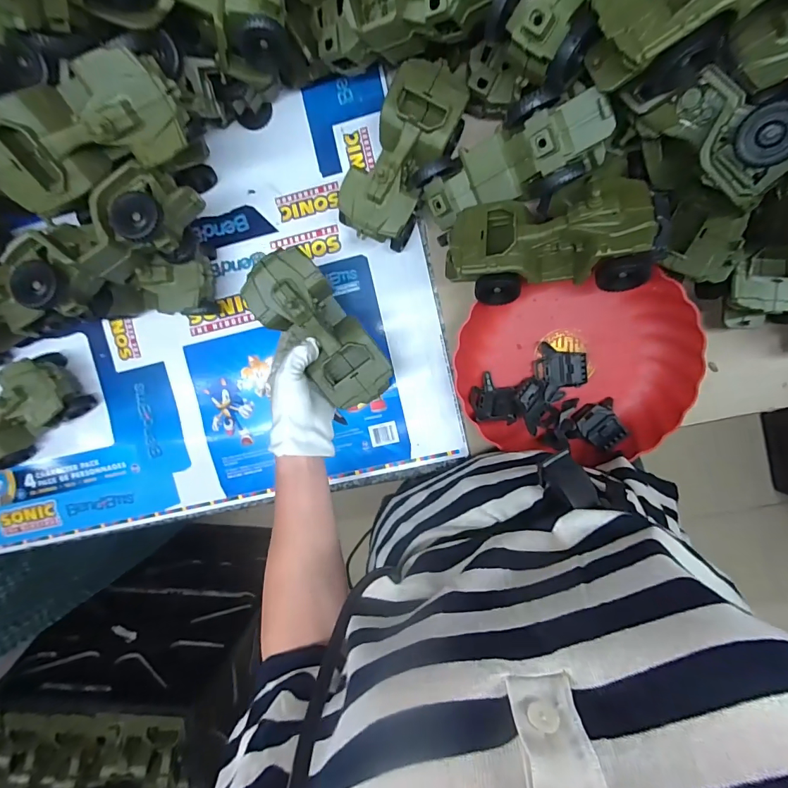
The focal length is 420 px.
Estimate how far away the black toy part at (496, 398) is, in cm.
49.7
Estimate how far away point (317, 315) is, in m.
0.42
